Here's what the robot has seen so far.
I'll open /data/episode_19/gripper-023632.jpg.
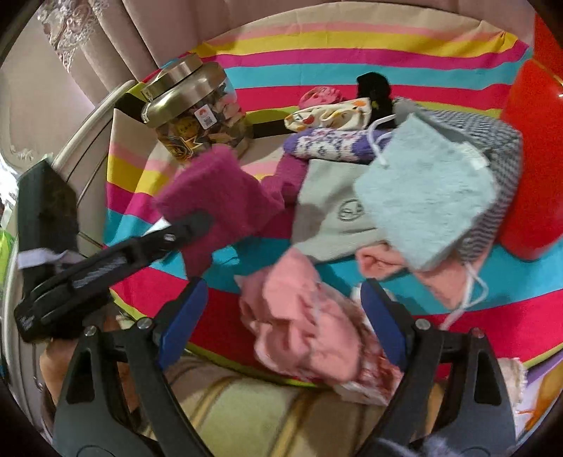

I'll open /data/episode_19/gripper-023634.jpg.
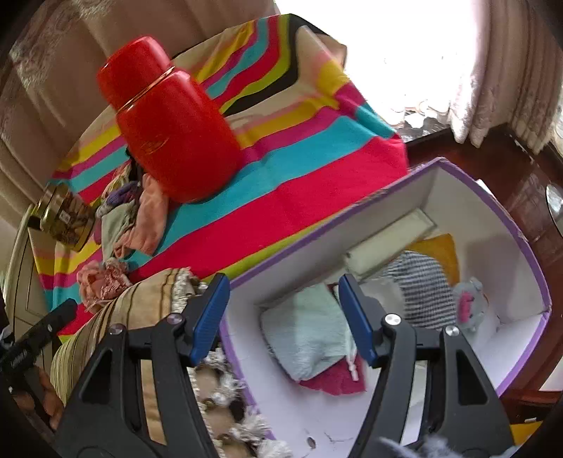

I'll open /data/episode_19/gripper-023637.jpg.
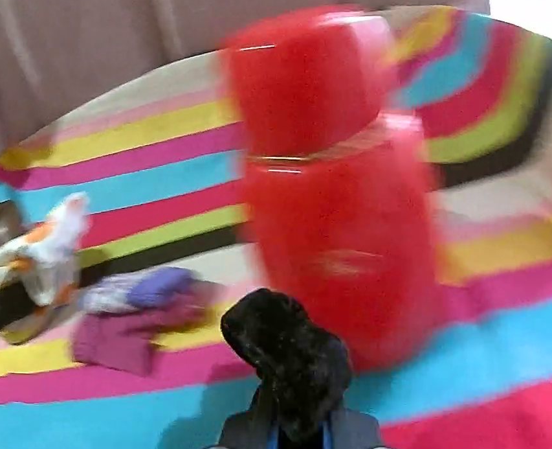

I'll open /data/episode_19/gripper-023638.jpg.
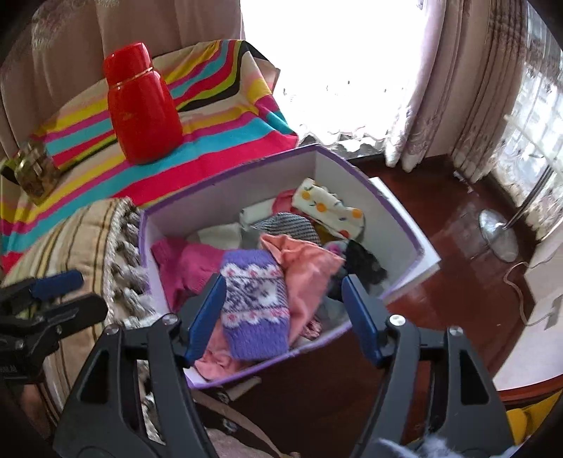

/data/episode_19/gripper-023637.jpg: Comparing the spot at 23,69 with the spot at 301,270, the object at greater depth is the spot at 23,69.
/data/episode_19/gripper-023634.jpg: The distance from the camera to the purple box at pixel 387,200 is 0.211 m.
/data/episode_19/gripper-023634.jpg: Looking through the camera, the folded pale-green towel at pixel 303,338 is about 0.213 m away.
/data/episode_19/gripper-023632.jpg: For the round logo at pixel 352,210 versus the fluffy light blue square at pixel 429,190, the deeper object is the round logo.
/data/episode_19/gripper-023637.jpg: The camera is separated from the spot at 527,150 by 0.367 m.
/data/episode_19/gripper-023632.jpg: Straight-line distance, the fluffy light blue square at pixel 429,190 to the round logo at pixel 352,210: 0.083 m.
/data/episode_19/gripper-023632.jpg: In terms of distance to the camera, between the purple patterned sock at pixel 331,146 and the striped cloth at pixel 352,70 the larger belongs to the striped cloth.
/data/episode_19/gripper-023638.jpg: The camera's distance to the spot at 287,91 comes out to 0.806 m.
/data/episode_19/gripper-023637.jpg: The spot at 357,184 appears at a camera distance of 0.190 m.
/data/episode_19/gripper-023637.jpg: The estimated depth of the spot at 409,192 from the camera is 0.204 m.
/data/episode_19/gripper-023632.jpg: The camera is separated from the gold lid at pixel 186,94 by 0.212 m.
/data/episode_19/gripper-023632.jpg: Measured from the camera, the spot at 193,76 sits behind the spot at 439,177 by 0.106 m.
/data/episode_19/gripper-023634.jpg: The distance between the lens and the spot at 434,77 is 0.635 m.
